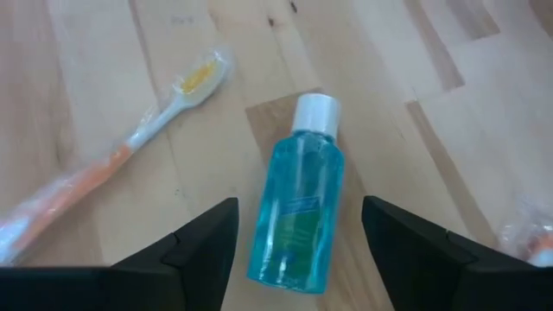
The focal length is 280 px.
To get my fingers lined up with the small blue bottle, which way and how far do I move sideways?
Left by 2 mm
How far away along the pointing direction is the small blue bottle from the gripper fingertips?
6 mm
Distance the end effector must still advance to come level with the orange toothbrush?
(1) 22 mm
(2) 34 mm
2
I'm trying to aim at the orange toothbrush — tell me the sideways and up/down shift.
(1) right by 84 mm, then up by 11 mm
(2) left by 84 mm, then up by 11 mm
2
